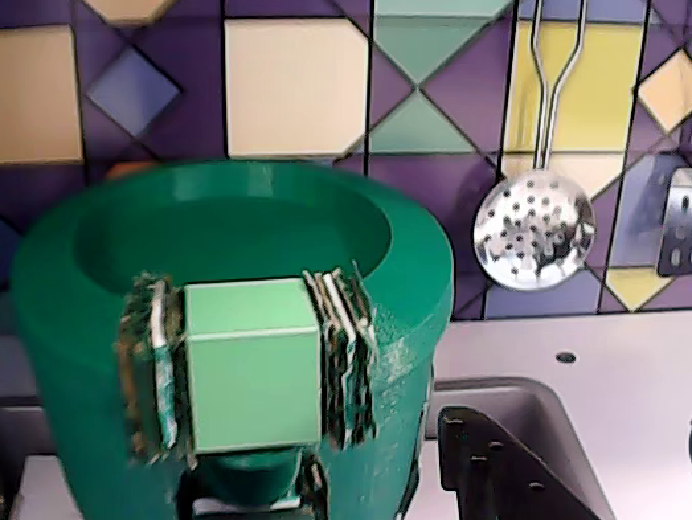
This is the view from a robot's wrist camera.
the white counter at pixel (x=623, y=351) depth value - 38.2 centimetres
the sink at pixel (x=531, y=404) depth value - 33.6 centimetres
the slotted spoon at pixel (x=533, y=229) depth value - 34.4 centimetres
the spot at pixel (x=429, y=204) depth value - 35.5 centimetres
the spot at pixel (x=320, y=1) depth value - 31.0 centimetres
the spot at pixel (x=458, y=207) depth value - 35.8 centimetres
